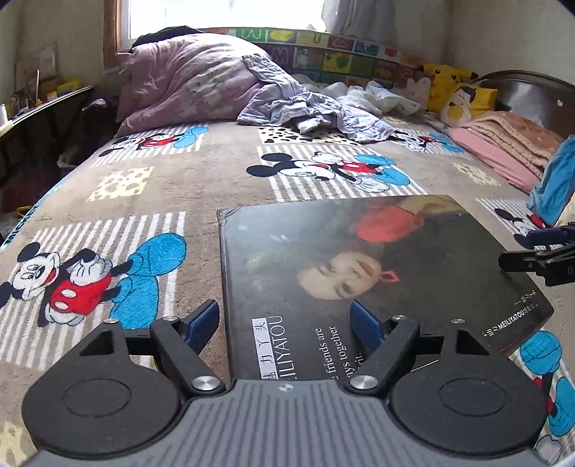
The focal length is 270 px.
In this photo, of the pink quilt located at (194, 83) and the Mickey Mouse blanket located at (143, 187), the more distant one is the pink quilt.
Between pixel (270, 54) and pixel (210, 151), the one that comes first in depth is pixel (210, 151).
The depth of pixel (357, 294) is 16.3 cm.
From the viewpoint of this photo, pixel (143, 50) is 78.3 cm away.
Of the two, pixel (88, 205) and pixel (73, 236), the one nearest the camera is pixel (73, 236).
